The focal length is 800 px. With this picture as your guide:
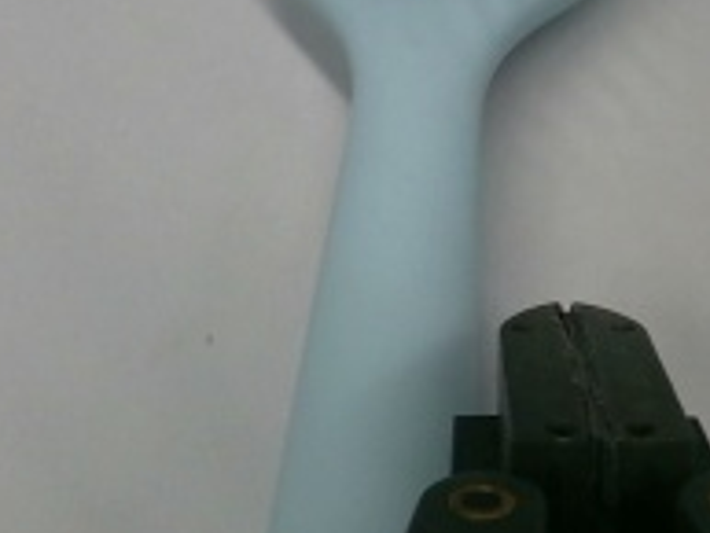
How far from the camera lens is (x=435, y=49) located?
0.442 feet

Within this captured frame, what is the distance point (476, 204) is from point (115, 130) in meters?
0.07

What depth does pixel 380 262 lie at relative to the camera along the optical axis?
113 millimetres

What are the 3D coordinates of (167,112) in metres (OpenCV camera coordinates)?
(-0.032, -0.027, 0.153)

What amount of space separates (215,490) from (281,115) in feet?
0.21

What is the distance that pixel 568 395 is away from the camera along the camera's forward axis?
7.8cm

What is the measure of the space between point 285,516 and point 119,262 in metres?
0.07

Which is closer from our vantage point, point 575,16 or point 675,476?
point 675,476

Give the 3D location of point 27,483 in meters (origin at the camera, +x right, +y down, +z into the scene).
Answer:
(-0.053, 0.036, 0.140)

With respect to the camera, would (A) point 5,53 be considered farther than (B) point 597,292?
Yes

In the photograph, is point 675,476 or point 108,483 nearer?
point 675,476

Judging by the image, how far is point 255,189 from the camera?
0.476ft

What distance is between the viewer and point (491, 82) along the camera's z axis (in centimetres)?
14.0

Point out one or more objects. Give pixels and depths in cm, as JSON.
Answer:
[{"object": "brush handle", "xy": [388, 306], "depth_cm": 10.3}]

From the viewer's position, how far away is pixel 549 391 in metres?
0.08

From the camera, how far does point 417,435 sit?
9.7 centimetres

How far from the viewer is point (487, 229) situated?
0.437 ft

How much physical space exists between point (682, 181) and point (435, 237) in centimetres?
4.4
